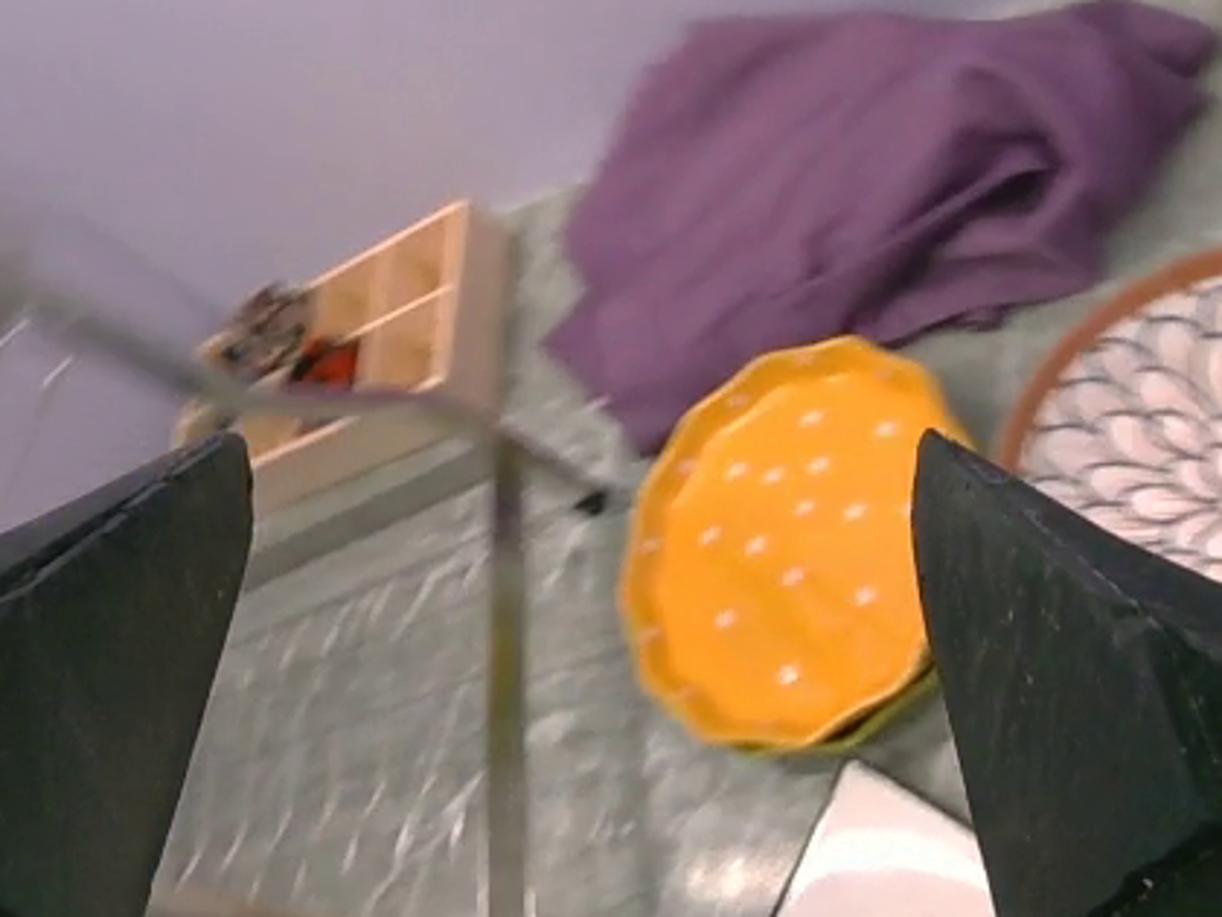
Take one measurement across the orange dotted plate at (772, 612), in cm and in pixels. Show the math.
Real span ≈ 19.1 cm
Opposite edges: (754, 744), (821, 345)
Span in the image = √((821 − 754)² + (744 − 345)²) = 405 px
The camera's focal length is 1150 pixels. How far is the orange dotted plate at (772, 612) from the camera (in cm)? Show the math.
Depth = focal length × real span / span in the image = 1150 × 19.1 / 405 = 54.2 cm
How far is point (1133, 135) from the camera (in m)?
0.528
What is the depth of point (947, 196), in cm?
55.9
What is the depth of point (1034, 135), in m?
0.538
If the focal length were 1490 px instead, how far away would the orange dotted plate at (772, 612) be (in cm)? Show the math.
Depth = focal length × real span / span in the image = 1490 × 19.1 / 405 = 70.3 cm
